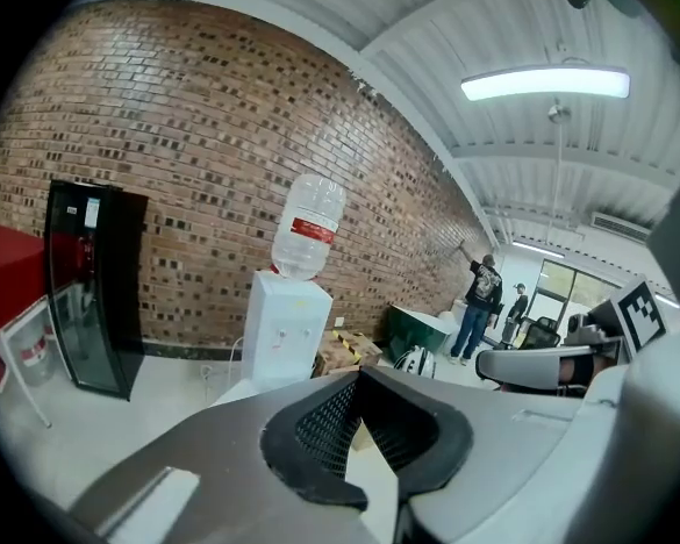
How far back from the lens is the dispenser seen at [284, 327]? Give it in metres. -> 0.650
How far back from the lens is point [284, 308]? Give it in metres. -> 0.626
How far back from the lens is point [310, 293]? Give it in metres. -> 0.699
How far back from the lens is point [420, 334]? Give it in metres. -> 1.502
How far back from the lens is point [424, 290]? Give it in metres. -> 2.222
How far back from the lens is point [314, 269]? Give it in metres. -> 0.741
